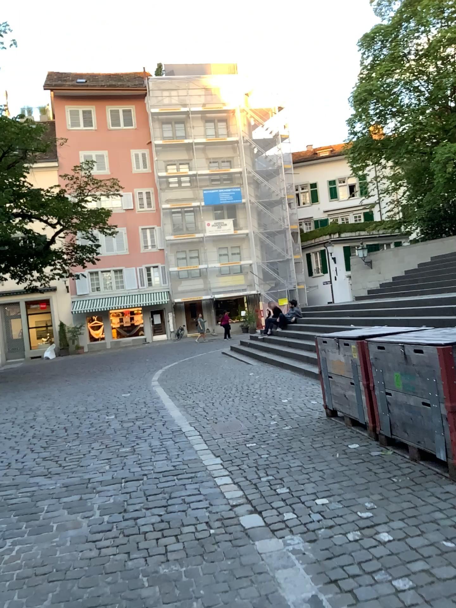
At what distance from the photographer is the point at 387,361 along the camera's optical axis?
4.27 m

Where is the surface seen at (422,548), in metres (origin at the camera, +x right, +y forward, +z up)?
(1.03, 2.66, -1.32)

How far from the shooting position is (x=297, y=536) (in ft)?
9.69

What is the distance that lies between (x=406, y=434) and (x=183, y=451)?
204cm

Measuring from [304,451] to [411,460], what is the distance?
3.10 ft

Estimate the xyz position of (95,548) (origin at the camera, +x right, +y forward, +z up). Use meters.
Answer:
(-0.79, 3.04, -1.50)

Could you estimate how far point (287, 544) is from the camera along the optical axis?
9.47 ft

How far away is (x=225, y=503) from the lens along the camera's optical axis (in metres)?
3.54

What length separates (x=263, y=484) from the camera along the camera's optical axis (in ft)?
12.5

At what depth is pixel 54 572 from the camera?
2793 mm

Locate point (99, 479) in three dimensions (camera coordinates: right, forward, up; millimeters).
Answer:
(-1063, 4242, -1525)

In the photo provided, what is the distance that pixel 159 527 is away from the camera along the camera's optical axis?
10.6 ft

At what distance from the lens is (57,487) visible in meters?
4.17

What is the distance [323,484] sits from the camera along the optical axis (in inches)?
145
